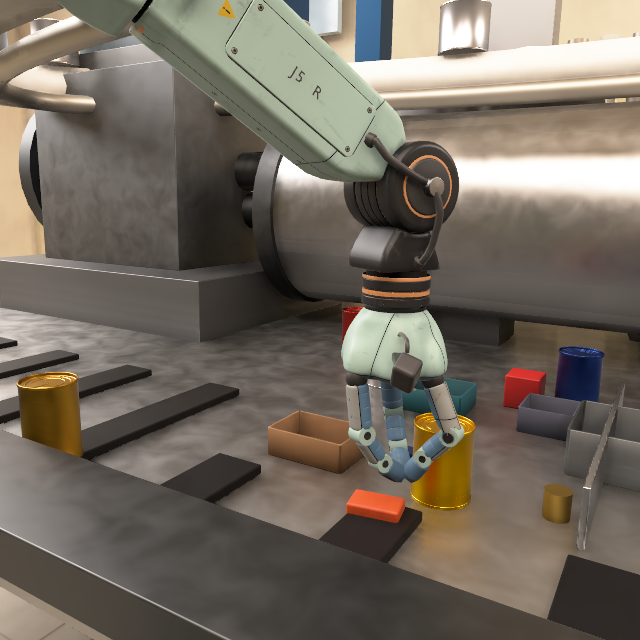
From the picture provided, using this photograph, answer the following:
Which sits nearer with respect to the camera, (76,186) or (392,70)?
(392,70)

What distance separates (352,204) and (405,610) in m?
0.313

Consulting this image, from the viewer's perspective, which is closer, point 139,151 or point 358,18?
point 139,151

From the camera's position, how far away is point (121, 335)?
1312 mm

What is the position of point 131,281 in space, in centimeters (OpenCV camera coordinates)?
(-42.2, -8.6, 133.7)

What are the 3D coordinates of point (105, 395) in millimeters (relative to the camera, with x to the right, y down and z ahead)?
(-328, 116, 913)

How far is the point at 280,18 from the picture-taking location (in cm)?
39.7

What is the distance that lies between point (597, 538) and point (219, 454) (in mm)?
395

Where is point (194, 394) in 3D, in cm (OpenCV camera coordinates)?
(-18.7, 11.1, 88.8)

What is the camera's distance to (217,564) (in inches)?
16.56

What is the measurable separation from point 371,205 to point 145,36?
0.205 meters

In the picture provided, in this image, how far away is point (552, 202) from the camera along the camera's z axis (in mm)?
1032

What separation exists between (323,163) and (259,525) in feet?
0.934

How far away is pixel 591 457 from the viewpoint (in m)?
0.651

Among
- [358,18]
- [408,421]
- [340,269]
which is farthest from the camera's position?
[358,18]

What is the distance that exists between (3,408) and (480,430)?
64.8 centimetres

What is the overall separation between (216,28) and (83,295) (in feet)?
3.840

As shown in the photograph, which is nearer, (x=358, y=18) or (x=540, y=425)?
(x=540, y=425)

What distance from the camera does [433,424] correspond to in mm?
608

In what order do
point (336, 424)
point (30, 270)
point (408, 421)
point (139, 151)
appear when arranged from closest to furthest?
point (336, 424) < point (408, 421) < point (139, 151) < point (30, 270)

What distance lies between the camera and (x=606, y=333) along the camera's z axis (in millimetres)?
1416

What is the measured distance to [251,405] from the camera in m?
0.880

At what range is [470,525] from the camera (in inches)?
22.13
